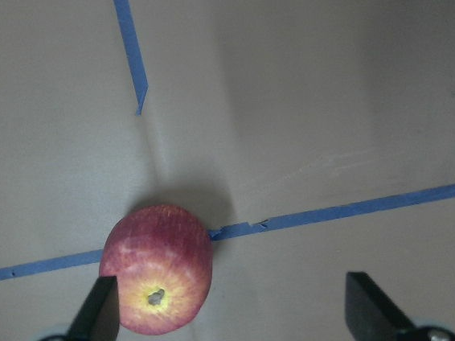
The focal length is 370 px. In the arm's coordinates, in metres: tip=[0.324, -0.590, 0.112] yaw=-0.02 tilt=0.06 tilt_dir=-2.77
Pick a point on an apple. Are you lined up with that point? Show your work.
Apple: at (157, 248)
Where the gripper would land: (228, 208)
Gap right in the picture ~ -0.042 m
Gap up in the picture ~ -0.007 m
Picture right, in the arm's axes = (cos(yaw), sin(yaw)) = (cos(-0.02), sin(-0.02)) = (1.000, -0.020)
Picture up, in the arm's axes = (-sin(yaw), cos(yaw)) = (0.020, 1.000)
Move = gap right * picture right + gap up * picture up = -0.042 * (1.000, -0.020) + (-0.007) * (0.020, 1.000) = (-0.042, -0.006) m
New position = tip + move = (0.324, -0.590) + (-0.042, -0.006) = (0.282, -0.596) m
Length of the move = sqrt((-0.042)**2 + (-0.006)**2) = 0.042 m
Lined up (within 0.02 m)? 0.042 >= 0.02, so no
